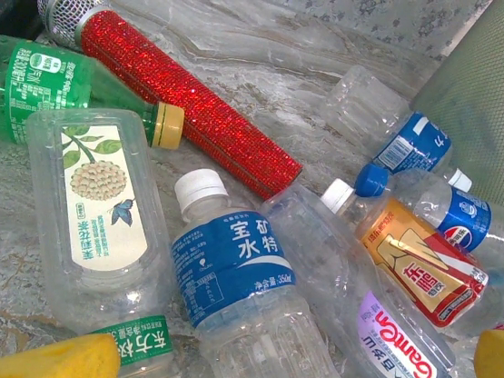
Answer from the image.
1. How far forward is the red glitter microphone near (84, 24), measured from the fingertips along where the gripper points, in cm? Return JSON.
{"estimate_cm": 21.3}
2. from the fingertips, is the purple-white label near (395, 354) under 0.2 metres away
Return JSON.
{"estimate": true}
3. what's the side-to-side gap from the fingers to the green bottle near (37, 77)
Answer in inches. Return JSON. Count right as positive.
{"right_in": -5.4}
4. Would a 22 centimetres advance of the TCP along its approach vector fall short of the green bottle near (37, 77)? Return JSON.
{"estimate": false}
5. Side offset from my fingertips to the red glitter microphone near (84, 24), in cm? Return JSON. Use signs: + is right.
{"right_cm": -14.9}
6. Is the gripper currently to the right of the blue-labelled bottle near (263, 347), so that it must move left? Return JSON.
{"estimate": true}
